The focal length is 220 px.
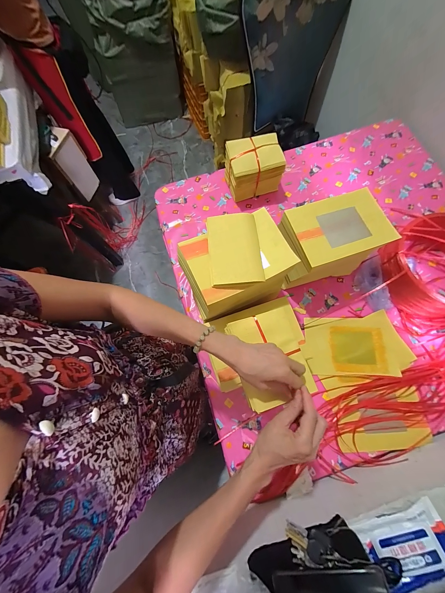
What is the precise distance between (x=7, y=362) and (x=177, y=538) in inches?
12.85

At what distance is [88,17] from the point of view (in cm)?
137.5

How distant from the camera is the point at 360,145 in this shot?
0.813 metres

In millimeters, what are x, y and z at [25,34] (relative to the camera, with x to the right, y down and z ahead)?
(-813, -1082, 922)

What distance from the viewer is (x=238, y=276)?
475 millimetres

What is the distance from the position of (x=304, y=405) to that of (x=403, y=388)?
429mm

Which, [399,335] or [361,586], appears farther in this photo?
[399,335]

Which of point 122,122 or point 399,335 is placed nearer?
point 399,335

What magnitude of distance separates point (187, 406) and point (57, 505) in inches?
11.76

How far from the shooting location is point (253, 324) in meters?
0.434

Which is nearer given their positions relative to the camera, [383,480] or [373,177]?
[383,480]

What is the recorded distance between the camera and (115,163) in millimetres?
1571

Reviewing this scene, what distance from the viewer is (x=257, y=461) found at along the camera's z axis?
0.328 metres

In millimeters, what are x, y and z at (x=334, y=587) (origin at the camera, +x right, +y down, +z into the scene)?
(201, 525, 403)

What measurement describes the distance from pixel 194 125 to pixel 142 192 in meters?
0.749

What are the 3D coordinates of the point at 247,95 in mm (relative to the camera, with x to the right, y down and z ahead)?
(132, -1073, 1194)

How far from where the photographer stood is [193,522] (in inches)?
12.40

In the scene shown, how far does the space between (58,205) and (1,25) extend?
724 mm

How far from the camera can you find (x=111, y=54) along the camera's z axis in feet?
4.947

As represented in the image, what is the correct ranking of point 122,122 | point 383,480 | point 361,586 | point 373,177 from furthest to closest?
point 122,122 → point 373,177 → point 383,480 → point 361,586

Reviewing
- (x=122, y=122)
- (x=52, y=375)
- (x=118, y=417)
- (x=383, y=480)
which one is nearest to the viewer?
(x=52, y=375)

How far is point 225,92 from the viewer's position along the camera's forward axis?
1.247 meters

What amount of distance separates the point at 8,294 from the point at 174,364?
311 mm
